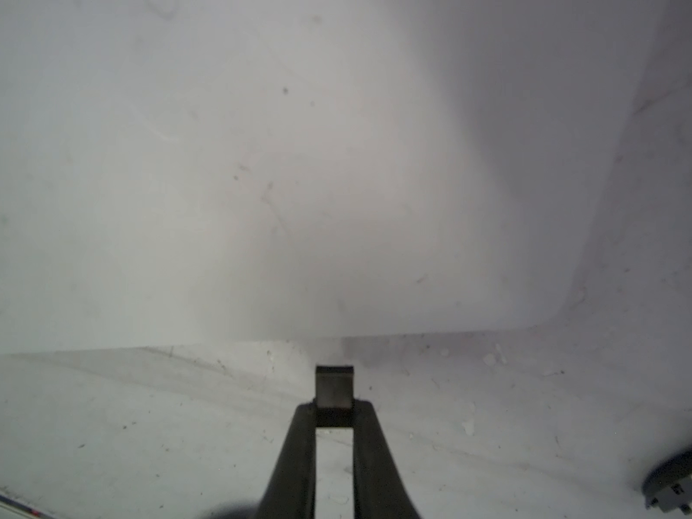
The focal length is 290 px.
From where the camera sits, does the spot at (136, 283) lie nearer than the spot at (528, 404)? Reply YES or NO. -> YES
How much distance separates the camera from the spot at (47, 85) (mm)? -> 54mm
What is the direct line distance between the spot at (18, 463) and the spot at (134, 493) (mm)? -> 49mm
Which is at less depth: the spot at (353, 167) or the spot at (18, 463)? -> the spot at (353, 167)
